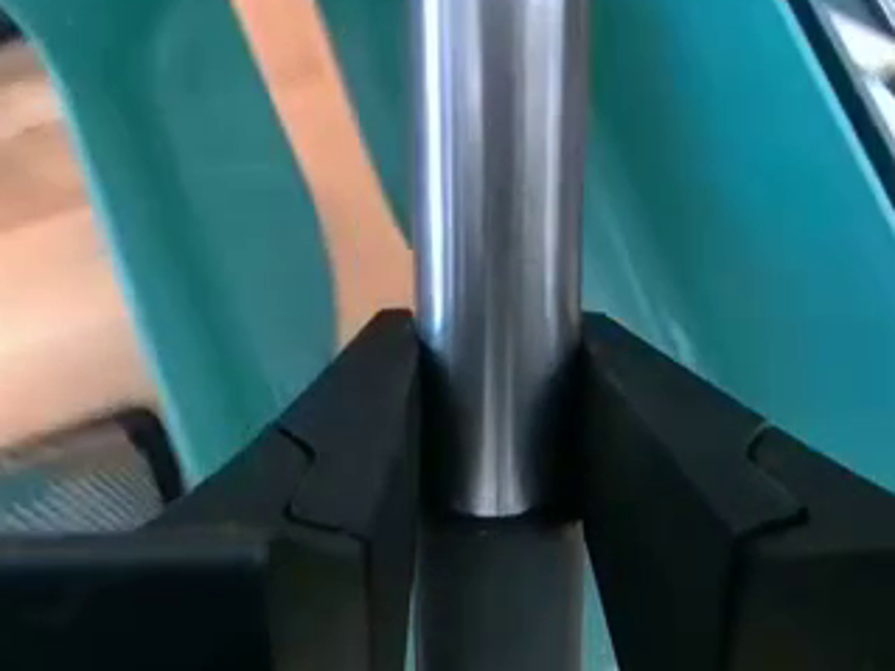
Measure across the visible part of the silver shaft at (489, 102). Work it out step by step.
Actual size ≈ 1.6 cm
Edge pixels: (419, 102), (584, 102)
Size in pixels = 584 − 419 = 165 px
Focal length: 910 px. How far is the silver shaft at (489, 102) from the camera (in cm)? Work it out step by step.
Depth = focal length × actual size ÷ size in pixels = 910 × 1.6 ÷ 165 = 8.8 cm
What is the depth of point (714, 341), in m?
0.306
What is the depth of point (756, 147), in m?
0.250
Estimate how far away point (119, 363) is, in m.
0.318
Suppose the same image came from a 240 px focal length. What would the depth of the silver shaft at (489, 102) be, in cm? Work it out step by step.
Depth = focal length × actual size ÷ size in pixels = 240 × 1.6 ÷ 165 = 2.3 cm
